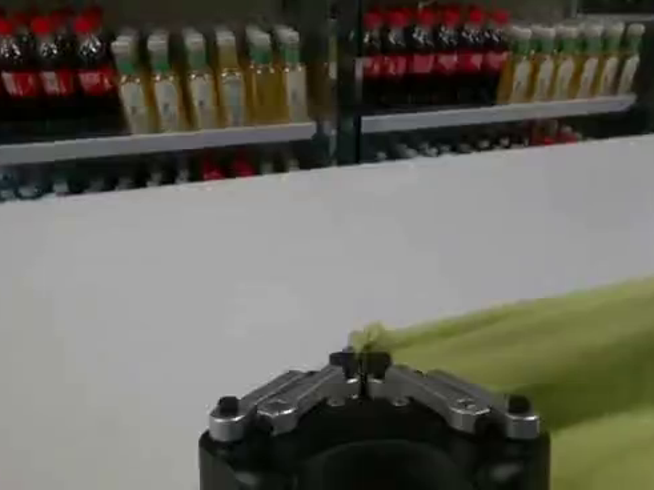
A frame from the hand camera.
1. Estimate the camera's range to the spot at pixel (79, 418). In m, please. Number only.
0.249
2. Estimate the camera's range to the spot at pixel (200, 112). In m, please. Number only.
1.009
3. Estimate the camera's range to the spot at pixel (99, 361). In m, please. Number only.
0.288
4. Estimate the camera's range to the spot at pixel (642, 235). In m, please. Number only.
0.436
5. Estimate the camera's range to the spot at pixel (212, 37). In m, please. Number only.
1.010
